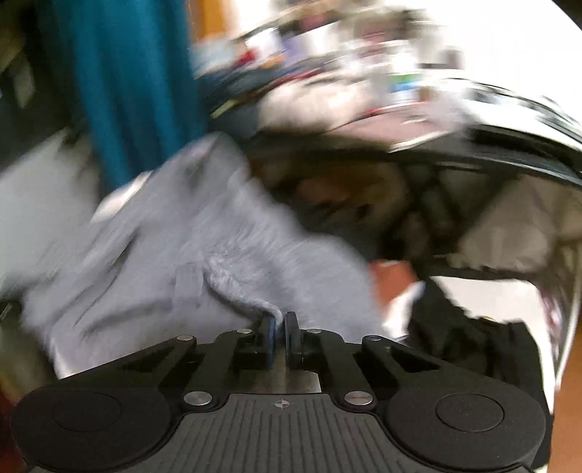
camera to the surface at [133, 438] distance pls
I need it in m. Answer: 0.036 metres
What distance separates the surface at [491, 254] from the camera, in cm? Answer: 60.1 centimetres
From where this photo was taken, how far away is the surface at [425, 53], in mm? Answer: 543 millimetres
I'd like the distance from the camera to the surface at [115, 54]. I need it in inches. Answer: 14.2 inches
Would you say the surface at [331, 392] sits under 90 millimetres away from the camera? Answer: yep
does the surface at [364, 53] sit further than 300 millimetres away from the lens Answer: yep
